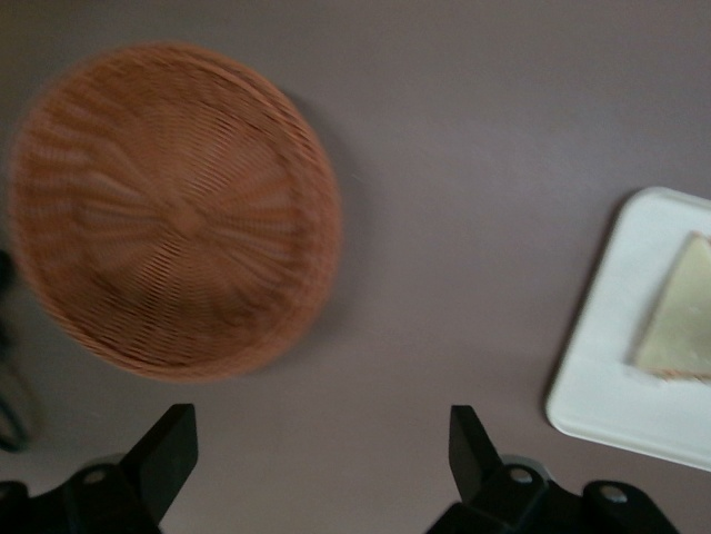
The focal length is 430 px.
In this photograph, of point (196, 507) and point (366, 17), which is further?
point (196, 507)

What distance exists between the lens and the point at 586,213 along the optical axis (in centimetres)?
42.0

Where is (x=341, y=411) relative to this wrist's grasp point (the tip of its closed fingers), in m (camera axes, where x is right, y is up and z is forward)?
(-0.006, -0.097, 0.302)

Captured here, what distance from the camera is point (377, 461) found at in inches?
18.77

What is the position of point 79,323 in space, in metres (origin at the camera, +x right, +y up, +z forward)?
(-0.260, -0.047, 0.399)

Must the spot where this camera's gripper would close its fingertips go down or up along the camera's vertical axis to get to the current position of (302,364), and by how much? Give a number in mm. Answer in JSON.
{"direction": "down", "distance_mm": 44}

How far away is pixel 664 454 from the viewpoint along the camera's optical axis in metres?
0.47

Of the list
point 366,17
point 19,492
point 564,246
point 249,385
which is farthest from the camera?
point 249,385

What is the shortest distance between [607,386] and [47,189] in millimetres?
583

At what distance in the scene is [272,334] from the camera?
40.2cm

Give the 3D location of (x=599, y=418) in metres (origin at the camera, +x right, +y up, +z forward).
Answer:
(0.258, -0.157, 0.459)

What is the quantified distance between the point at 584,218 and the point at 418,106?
7.73 inches

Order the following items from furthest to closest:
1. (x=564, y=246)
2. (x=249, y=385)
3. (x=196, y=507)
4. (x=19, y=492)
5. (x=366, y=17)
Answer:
(x=196, y=507), (x=249, y=385), (x=564, y=246), (x=366, y=17), (x=19, y=492)

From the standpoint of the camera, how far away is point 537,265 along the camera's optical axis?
43.1cm

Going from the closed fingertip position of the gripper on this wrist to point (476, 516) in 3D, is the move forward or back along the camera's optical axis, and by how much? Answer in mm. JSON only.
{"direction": "back", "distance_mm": 80}

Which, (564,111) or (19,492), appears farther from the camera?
(564,111)

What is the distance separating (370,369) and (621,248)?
0.28m

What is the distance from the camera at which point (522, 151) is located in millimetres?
410

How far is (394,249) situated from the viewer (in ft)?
1.41

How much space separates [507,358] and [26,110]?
1.755ft

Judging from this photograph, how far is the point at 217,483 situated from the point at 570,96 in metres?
0.55

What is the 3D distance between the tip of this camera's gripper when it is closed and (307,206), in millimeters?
260

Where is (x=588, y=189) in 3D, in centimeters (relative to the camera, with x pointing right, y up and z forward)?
(22.3, 8.1, 41.6)

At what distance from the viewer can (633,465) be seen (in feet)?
1.55

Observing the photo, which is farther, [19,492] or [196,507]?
[196,507]

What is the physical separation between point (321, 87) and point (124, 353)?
310 mm

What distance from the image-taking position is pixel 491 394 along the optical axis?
45.9 cm
